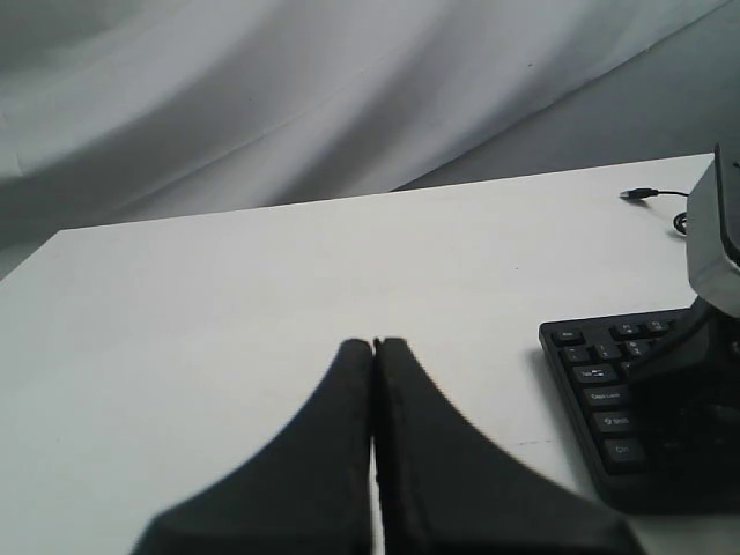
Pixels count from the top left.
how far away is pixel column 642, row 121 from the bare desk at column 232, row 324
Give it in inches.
32.1 in.
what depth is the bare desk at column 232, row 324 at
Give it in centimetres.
48.4 cm.
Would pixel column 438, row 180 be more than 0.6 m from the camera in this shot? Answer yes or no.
Yes.
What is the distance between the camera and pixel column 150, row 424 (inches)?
15.5 in.
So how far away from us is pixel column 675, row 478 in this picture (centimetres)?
28.1 cm.
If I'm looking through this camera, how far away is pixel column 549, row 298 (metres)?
0.453 m.
